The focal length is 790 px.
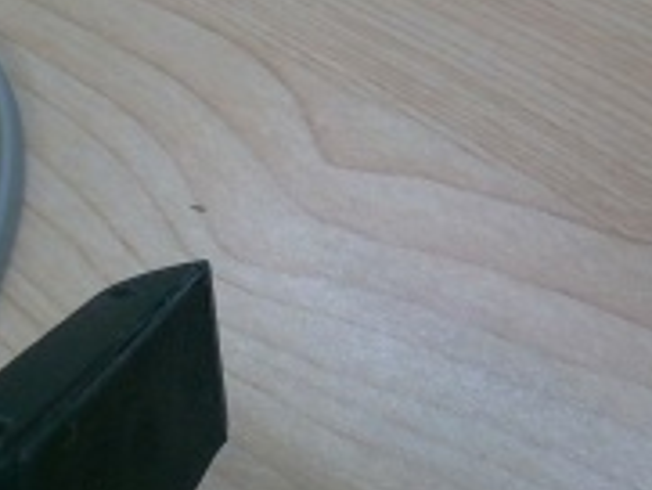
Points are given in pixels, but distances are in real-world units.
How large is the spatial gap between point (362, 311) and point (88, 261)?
0.173 ft

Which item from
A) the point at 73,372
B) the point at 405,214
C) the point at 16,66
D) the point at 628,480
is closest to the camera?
the point at 73,372

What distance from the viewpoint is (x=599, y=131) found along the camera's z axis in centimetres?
13.6

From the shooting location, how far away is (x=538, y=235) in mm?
129

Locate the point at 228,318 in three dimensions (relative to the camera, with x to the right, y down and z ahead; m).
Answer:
(-0.016, 0.013, 0.140)

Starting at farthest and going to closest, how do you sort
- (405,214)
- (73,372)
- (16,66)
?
(16,66) > (405,214) > (73,372)

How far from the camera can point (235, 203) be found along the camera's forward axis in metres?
0.150

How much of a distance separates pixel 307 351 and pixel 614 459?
0.052m

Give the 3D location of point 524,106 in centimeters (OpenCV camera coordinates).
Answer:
(3.7, -2.6, 14.3)

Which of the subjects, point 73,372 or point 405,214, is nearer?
point 73,372

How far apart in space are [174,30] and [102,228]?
0.048m

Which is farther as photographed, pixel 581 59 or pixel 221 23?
pixel 221 23

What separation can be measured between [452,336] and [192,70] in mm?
82

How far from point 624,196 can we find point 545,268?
0.76 inches

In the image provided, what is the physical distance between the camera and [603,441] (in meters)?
0.111

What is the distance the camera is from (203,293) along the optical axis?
0.093 meters

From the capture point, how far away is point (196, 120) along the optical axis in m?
0.163

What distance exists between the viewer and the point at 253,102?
6.35 inches

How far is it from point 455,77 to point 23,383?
103 millimetres

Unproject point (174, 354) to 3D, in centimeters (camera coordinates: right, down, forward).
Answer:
(-1.5, 1.1, 8.6)

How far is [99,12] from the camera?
18.6 centimetres

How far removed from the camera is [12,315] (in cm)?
15.2

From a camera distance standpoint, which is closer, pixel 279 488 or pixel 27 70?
pixel 279 488
